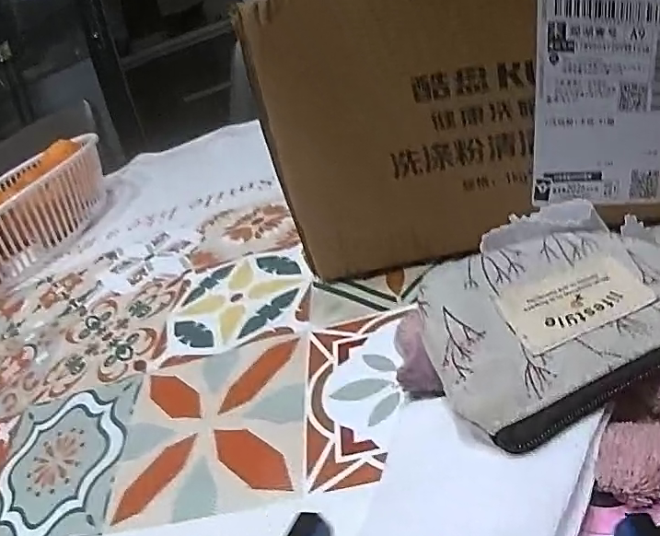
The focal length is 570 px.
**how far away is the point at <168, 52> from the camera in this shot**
326.6 cm

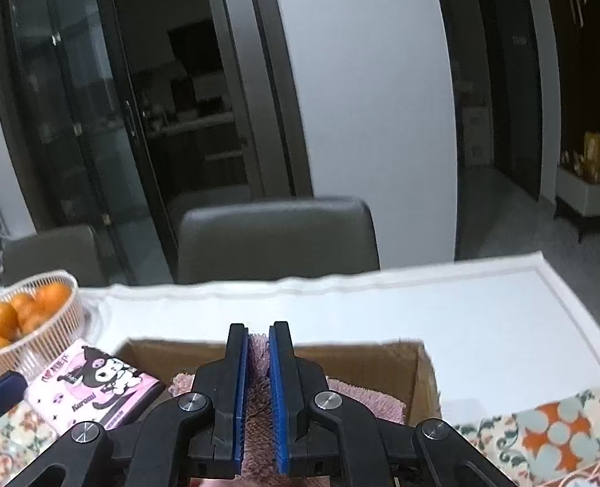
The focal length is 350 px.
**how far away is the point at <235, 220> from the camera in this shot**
63.1 cm

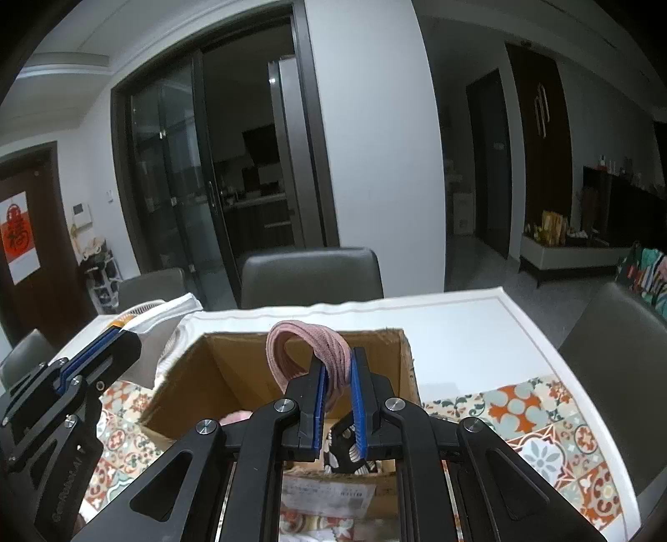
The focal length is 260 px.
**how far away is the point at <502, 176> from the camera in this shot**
219.3 cm

